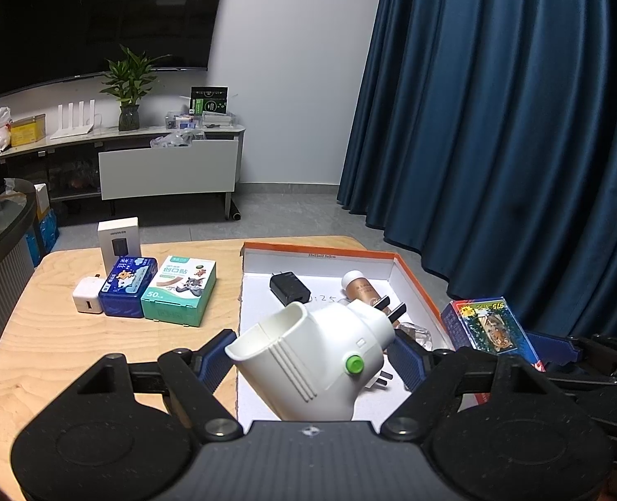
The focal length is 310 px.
Taking pixel (271, 254) as the reference, pixel (396, 197) is farther away by 1.04 m.
When pixel (504, 223) and pixel (190, 155) are compared by distance to the camera, the closer is pixel (504, 223).
The estimated distance from pixel (271, 254) to pixel (504, 223) is 0.95 m.
